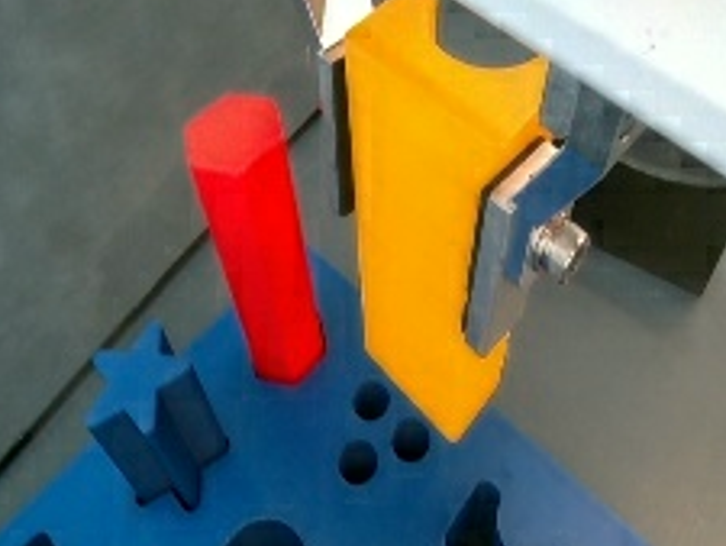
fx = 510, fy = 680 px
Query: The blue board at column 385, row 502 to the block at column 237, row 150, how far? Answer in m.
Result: 0.129 m
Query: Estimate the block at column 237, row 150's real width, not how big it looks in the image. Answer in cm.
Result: 3.6 cm
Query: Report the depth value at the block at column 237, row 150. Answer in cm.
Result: 19.1 cm
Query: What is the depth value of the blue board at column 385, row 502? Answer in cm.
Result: 23.1 cm
